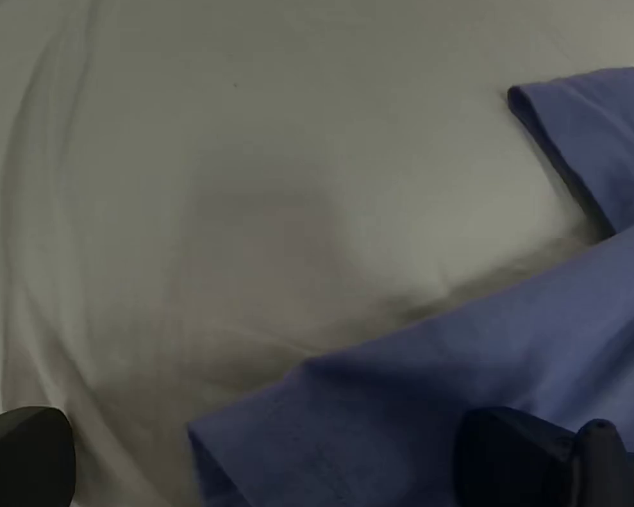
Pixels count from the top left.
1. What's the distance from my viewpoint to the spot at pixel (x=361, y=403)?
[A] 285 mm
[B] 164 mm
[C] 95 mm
C
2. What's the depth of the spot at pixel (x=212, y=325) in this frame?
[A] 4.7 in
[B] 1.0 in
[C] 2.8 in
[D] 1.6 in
A
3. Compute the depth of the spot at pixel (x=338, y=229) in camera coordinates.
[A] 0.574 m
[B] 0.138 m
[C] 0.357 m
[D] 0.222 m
B
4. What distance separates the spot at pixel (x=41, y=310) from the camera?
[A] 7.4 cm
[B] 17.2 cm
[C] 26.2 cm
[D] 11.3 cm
D
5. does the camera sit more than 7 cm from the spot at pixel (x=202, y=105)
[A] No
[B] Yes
B
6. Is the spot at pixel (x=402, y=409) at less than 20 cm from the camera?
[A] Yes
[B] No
A
